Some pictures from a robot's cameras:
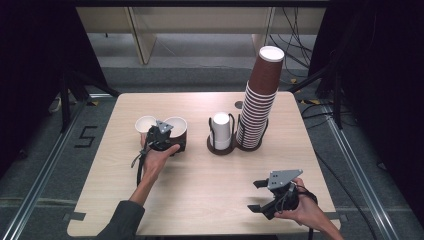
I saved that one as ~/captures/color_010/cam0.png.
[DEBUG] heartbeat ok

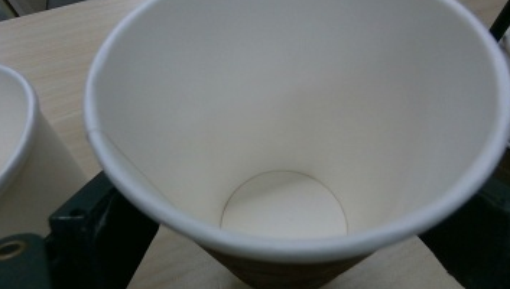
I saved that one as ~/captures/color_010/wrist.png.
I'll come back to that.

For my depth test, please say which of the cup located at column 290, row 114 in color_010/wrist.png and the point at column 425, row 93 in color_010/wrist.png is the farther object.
cup located at column 290, row 114 in color_010/wrist.png
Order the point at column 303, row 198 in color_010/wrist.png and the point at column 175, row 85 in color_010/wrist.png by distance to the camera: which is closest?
point at column 175, row 85 in color_010/wrist.png
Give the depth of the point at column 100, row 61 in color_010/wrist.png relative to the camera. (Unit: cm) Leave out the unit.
7.1
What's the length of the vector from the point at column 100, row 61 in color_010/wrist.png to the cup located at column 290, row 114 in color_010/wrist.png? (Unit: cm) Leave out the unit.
9.0
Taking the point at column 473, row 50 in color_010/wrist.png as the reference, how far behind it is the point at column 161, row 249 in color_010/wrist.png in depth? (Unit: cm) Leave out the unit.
9.1
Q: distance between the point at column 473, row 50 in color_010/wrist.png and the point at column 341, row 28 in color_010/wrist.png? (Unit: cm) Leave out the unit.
5.3
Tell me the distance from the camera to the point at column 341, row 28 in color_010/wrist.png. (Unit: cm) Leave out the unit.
11.3
